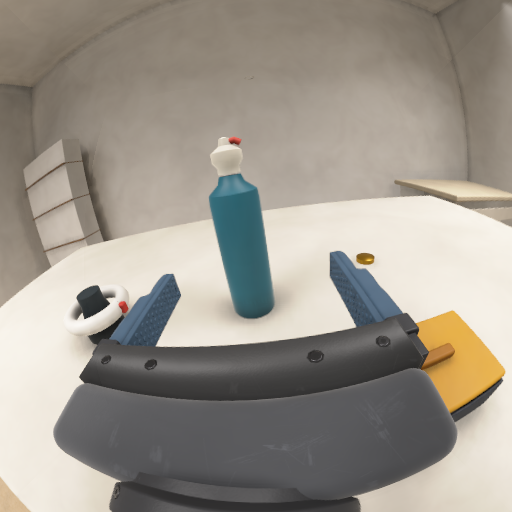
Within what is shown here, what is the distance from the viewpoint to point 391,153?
64.18 inches

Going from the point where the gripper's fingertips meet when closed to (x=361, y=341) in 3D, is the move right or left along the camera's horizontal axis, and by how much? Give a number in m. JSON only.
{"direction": "right", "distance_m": 0.034}

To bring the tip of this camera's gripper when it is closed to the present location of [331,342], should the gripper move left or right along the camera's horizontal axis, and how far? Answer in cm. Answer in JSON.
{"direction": "right", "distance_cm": 2.6}

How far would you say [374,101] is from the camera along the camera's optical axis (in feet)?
4.72

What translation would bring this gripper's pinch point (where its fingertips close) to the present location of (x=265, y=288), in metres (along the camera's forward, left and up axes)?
(0.124, -0.016, -0.028)

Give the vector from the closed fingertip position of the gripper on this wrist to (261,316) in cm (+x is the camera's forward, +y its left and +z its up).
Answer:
(13.6, -1.1, -6.8)

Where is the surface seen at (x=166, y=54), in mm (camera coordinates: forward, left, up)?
(1273, 813, 1830)

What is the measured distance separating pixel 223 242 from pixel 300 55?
6.730 feet

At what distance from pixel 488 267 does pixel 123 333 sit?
54.6cm

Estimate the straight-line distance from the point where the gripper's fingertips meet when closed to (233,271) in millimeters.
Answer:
112

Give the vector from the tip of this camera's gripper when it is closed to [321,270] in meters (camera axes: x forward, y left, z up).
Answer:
(0.225, -0.120, -0.012)

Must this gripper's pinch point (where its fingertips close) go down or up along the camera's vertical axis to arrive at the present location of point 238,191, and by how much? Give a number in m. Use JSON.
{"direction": "up", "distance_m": 0.082}

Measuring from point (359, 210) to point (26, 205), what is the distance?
3204mm

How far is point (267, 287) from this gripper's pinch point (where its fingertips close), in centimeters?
13.1

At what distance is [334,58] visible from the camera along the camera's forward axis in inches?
50.79

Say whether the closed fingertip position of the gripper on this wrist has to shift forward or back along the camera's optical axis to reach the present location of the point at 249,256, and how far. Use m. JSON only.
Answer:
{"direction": "forward", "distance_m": 0.099}

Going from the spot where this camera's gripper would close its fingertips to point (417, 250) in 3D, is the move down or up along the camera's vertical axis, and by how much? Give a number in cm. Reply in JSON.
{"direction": "up", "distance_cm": 2.5}

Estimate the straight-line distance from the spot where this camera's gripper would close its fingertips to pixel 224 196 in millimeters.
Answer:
108

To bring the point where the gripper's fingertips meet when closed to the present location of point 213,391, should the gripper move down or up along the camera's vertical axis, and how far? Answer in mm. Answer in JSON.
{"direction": "down", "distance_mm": 21}

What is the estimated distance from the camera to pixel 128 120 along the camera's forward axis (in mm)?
1532
